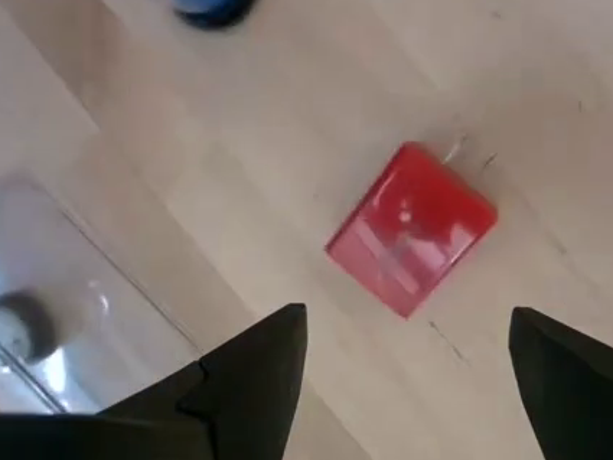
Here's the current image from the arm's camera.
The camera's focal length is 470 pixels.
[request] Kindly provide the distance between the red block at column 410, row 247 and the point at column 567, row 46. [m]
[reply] 0.10 m
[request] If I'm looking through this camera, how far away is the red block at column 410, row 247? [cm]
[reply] 18 cm
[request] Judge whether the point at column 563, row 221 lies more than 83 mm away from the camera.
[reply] yes
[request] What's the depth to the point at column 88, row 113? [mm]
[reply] 259 mm
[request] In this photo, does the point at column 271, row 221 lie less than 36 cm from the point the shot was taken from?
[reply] yes
